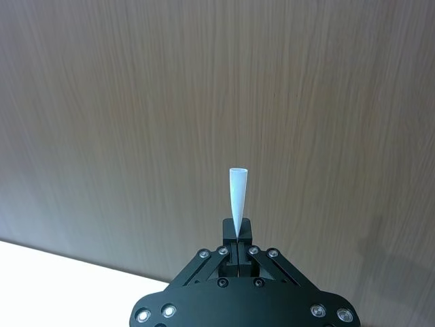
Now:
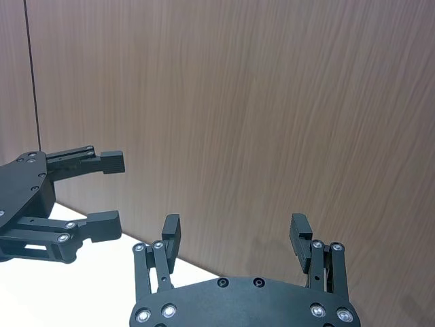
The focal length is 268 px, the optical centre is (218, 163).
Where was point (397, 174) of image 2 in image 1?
[306, 170]
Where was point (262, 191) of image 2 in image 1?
[188, 202]
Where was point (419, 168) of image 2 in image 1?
[324, 162]
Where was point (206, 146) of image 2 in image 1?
[123, 167]
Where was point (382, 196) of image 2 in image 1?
[297, 192]
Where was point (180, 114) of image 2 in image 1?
[87, 139]
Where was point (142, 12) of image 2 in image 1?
[10, 34]
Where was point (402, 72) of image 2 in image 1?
[286, 69]
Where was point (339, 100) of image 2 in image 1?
[234, 105]
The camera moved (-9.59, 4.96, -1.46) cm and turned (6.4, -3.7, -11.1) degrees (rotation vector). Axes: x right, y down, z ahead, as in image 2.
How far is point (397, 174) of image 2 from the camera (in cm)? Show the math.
Same point in image 1: (306, 170)
Lens distortion: small
Without the rotation = (306, 170) rotated by (-6.4, 3.7, 11.1) degrees = (321, 220)
Disparity in x = 321 - 397 = -76 px
Pixels from centre = 321 - 218 = 103 px
Depth = (focal length * move right - pixels from centre * move ahead) / disparity = (268 * (-9.59) - 103 * (-1.46)) / (-76) = (-2570.12 - (-150.38)) / (-76) = -2419.74 / (-76) = 31.8 cm
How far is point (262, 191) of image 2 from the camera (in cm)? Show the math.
Same point in image 1: (188, 202)
Lens distortion: small
Without the rotation = (188, 202) rotated by (-6.4, 3.7, 11.1) degrees = (195, 228)
Disparity in x = 195 - 262 = -67 px
Pixels from centre = 195 - 218 = -23 px
Depth = (focal length * move right - pixels from centre * move ahead) / disparity = (268 * (-9.59) - (-23) * (-1.46)) / (-67) = (-2570.12 - 33.58) / (-67) = -2603.7 / (-67) = 38.9 cm
